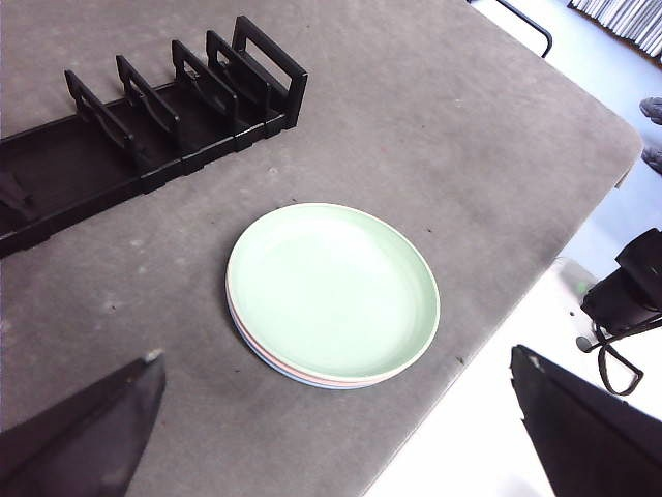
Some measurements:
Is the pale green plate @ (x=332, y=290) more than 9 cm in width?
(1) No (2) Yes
2
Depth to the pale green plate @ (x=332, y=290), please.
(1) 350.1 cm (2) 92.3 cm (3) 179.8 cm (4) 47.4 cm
4
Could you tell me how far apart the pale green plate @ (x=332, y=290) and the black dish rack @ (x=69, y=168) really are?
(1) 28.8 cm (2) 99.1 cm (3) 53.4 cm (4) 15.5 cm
1
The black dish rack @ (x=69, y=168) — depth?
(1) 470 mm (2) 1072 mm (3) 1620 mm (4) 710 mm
1
